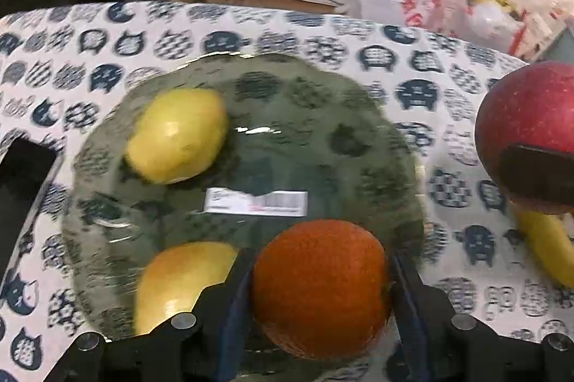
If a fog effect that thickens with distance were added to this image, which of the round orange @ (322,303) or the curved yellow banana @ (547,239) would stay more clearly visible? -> the round orange
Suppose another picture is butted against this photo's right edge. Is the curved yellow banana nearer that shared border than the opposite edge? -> yes
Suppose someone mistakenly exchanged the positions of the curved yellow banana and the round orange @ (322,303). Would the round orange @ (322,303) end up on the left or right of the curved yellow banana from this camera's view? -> right
